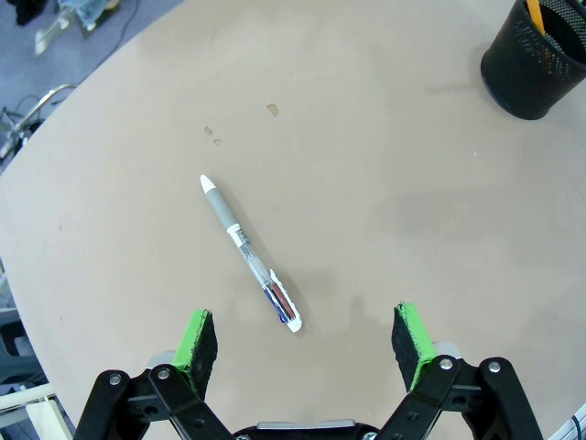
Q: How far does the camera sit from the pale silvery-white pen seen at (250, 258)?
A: 244 mm
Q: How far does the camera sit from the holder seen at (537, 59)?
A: 163 mm
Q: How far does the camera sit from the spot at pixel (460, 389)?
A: 87 mm
